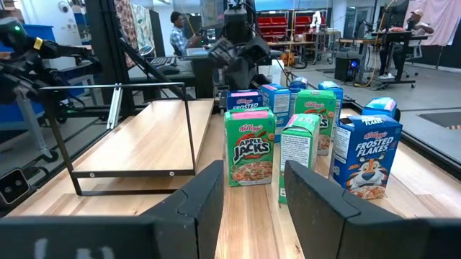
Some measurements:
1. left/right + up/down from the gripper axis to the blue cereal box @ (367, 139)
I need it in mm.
169 mm right; 63 mm down
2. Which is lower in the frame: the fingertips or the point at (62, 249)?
the point at (62, 249)
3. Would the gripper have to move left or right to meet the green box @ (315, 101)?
right
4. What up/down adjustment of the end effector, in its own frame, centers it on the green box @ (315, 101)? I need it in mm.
49 mm down
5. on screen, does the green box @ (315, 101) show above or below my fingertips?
above
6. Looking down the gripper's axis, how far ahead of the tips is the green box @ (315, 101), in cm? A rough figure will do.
34 cm
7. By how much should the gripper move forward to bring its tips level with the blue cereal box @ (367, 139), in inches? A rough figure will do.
7 in
